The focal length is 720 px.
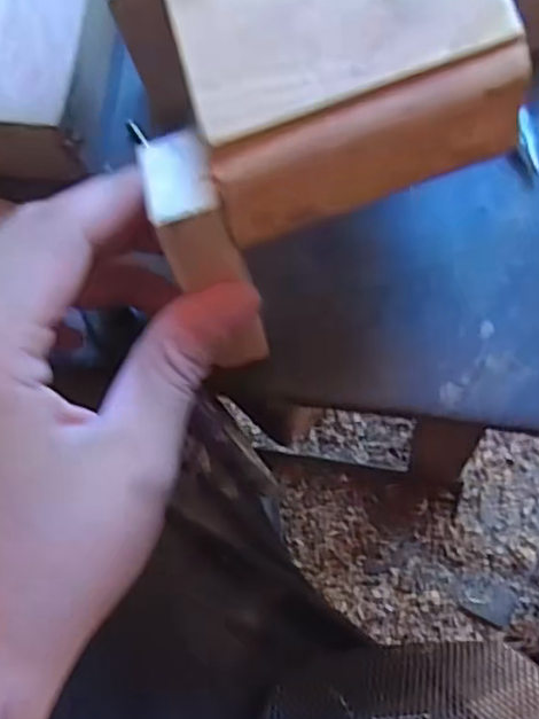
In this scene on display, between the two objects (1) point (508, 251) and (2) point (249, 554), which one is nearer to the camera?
(1) point (508, 251)

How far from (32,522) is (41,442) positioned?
0.020 metres

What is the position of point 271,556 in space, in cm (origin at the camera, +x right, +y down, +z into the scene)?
(0.1, 11.7, 41.1)

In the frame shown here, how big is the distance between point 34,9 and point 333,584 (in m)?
0.770

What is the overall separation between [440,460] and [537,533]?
15.4 centimetres

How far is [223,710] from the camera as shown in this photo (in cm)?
35.0

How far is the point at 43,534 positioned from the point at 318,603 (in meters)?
0.264

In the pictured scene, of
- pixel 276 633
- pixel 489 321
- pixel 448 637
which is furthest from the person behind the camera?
pixel 448 637

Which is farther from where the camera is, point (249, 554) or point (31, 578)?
point (249, 554)

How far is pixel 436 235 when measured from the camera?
0.837 ft

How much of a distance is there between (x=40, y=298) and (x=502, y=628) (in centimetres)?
82.8

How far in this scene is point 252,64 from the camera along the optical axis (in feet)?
0.601

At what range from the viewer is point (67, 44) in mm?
261

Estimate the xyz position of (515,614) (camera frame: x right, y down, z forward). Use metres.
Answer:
(0.304, 0.315, 0.858)

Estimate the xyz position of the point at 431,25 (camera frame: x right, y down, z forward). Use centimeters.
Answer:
(3.5, -6.9, 17.9)

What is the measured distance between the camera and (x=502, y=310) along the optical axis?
0.244m

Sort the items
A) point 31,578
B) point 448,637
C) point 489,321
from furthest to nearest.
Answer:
1. point 448,637
2. point 489,321
3. point 31,578

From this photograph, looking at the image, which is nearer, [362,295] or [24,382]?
[24,382]

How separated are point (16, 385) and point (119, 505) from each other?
39 mm

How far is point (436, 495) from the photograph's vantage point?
34.89 inches

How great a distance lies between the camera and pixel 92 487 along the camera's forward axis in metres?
0.181

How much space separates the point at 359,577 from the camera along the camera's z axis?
0.900m

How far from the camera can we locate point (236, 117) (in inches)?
7.00
